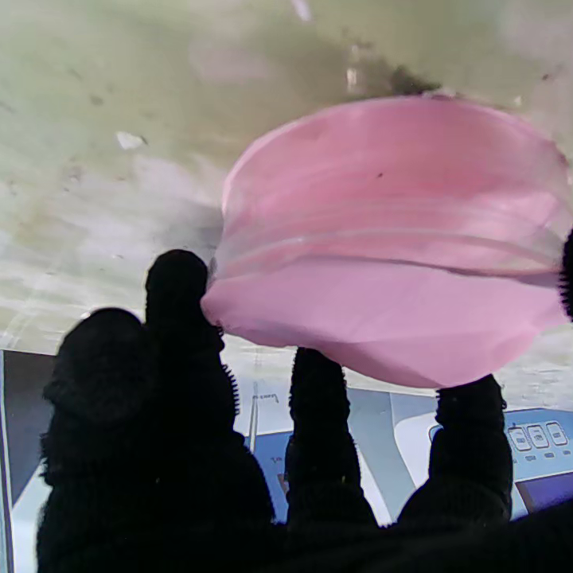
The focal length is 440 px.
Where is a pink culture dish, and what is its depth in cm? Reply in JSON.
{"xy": [399, 217], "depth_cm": 7.5}
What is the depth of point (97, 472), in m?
0.074
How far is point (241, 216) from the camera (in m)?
0.097
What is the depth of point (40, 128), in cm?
9.1
